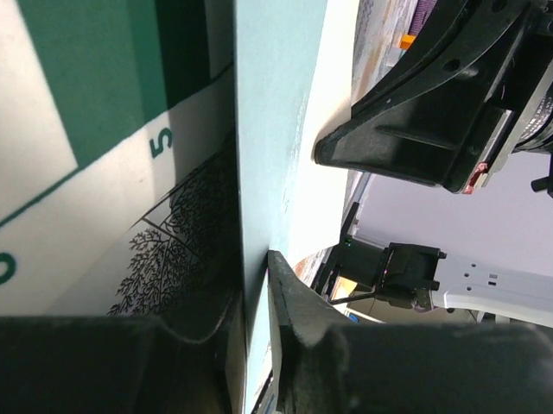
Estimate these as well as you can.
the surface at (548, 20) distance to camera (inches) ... 7.0
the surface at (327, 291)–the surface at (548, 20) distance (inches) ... 16.2
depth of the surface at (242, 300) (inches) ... 4.4
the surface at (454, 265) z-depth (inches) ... 19.7
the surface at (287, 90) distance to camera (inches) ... 4.9
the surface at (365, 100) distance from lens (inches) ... 7.9
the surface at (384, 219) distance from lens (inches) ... 35.5
